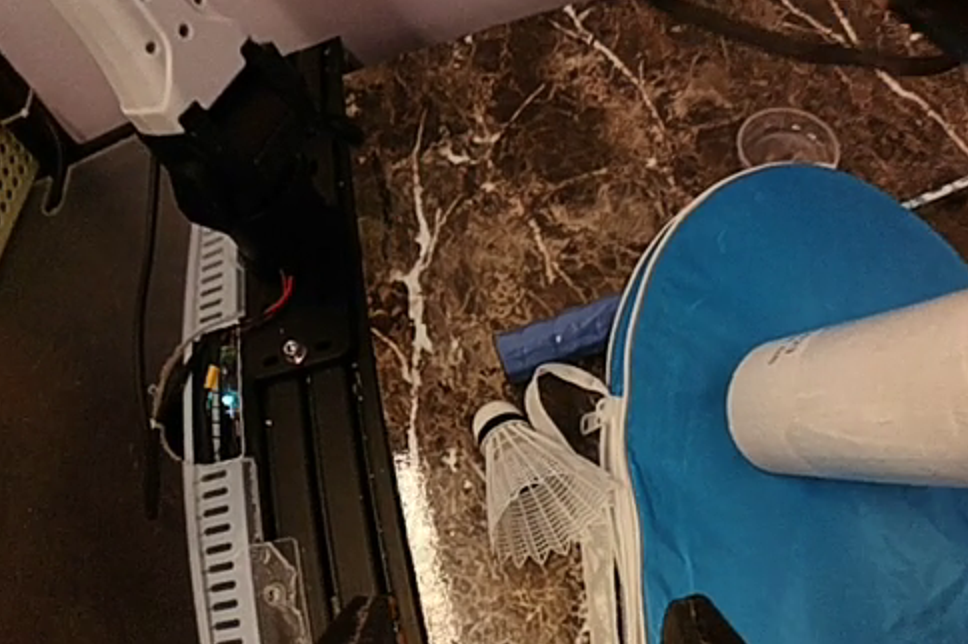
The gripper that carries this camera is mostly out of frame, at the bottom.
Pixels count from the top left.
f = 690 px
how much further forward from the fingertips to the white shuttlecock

0.169 m

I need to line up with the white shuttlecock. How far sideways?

right: 0.009 m

